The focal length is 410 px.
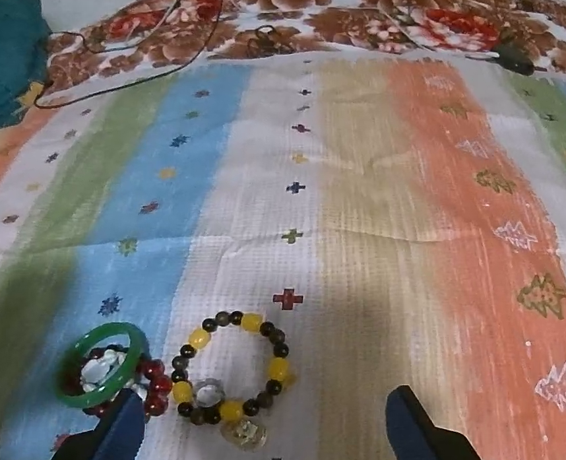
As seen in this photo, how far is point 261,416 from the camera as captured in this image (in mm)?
216

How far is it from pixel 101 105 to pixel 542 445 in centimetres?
67.2

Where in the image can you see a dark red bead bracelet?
[155,386]

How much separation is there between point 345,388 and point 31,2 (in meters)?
1.13

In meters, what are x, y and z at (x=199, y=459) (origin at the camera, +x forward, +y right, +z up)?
(0.200, -0.048, -0.128)

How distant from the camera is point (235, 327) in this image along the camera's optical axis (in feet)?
0.86

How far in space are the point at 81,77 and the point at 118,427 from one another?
2.582 feet

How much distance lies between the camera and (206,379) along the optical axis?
9.29 inches

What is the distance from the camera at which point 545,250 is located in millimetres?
284

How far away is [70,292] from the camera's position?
0.30m

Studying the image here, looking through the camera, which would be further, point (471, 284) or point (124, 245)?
point (124, 245)

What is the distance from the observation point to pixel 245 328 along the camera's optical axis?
0.851ft

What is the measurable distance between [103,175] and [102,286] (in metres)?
0.17

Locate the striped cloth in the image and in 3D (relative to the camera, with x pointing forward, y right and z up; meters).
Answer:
[437, 274], at (0.275, 0.111, -0.029)

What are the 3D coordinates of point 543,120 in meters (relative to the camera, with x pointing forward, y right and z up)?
(0.438, 0.335, 0.156)

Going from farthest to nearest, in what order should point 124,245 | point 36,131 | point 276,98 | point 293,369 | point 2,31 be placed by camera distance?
point 2,31 > point 36,131 > point 276,98 > point 124,245 > point 293,369

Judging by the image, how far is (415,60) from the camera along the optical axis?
1.866 feet

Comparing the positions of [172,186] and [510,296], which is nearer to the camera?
[510,296]

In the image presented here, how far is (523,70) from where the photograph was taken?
54.6 cm

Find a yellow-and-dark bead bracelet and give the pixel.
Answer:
(235, 371)
